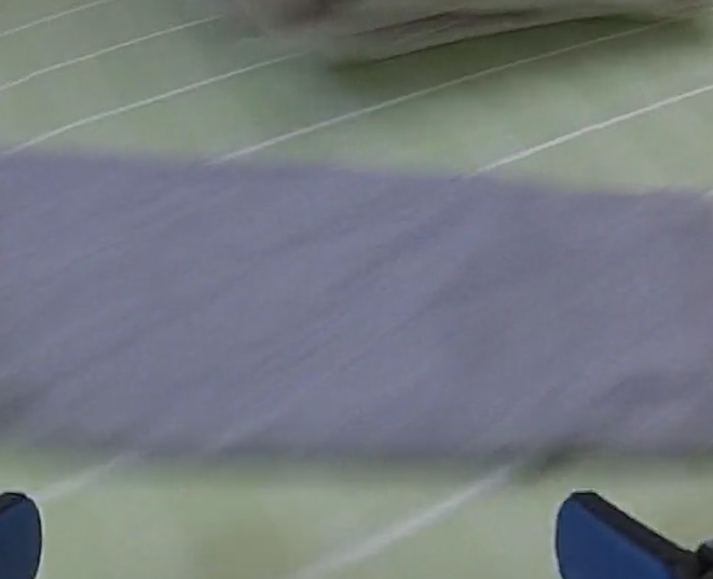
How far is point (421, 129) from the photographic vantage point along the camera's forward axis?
28.1 cm

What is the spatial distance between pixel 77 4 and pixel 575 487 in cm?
30.5

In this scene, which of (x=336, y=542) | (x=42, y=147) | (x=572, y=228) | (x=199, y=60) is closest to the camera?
(x=336, y=542)

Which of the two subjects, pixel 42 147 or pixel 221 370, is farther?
pixel 42 147

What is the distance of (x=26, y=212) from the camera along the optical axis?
0.802 ft

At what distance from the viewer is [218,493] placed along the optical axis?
0.187 metres

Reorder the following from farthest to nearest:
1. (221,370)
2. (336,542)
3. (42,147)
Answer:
(42,147)
(221,370)
(336,542)

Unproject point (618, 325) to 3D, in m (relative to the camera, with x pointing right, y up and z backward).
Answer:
(0.072, -0.010, -0.215)

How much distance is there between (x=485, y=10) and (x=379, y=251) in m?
0.134

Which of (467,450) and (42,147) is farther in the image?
(42,147)

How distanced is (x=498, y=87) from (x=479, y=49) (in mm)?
28

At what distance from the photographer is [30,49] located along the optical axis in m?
0.323

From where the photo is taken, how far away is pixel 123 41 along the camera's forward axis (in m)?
0.323

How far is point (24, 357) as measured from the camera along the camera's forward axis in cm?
20.5

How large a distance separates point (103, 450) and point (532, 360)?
112mm

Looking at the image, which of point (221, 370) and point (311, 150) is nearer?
point (221, 370)

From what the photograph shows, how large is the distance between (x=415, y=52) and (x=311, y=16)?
0.200 feet

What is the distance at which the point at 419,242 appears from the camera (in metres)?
0.238

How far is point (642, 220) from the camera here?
0.245m

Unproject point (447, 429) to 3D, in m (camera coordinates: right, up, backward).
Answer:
(0.022, -0.034, -0.194)

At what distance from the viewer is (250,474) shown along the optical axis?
0.624ft

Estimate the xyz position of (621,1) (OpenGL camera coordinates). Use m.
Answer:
(0.116, 0.124, -0.322)

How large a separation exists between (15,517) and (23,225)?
0.496ft
